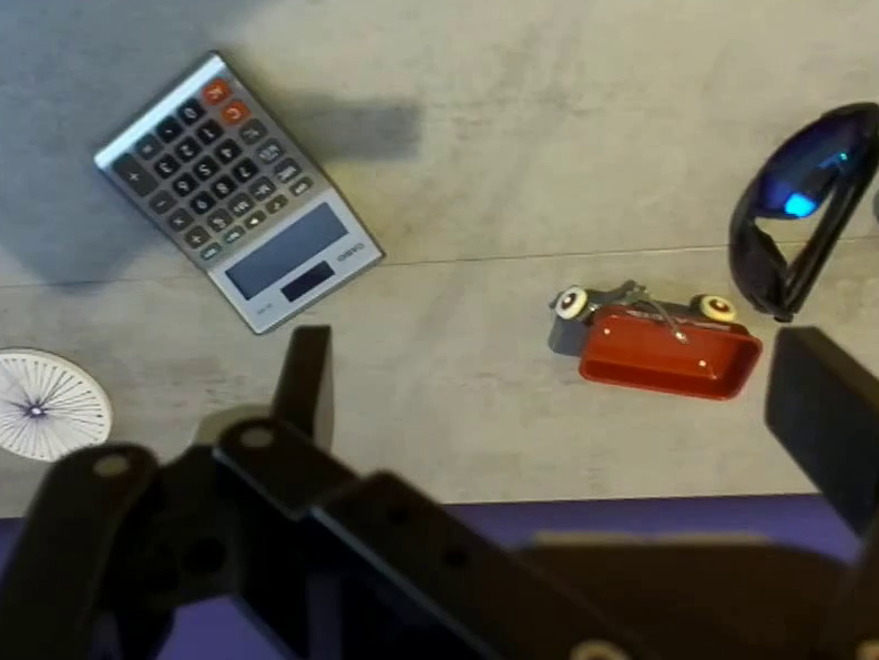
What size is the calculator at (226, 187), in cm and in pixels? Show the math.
True span ≈ 14.3 cm
Edges: (153, 104), (321, 295)
Span in pixels = √((321 − 153)² + (295 − 104)²) = 254 px
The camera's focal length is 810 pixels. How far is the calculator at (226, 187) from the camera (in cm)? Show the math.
Depth = focal length × true span ÷ span in pixels = 810 × 14.3 ÷ 254 = 45.6 cm
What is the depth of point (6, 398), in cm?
57.2
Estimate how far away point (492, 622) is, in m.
0.073
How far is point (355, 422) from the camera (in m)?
0.578
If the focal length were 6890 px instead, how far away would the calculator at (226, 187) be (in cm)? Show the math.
Depth = focal length × true span ÷ span in pixels = 6890 × 14.3 ÷ 254 = 387.9 cm
